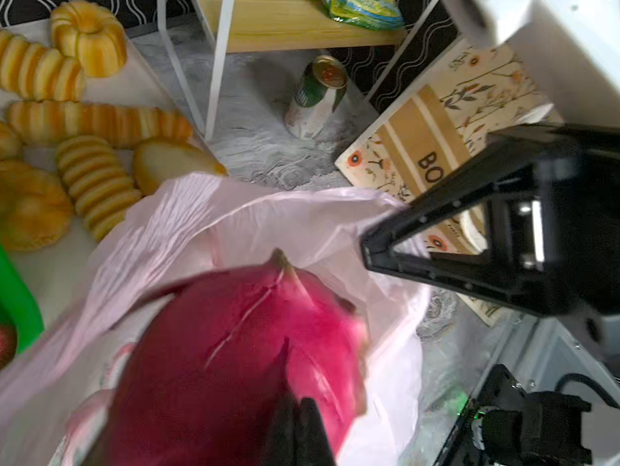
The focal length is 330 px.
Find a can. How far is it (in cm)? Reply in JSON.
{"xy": [324, 81], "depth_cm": 45.3}
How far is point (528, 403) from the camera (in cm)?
39.4
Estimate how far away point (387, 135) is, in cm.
47.3
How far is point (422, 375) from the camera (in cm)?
47.7
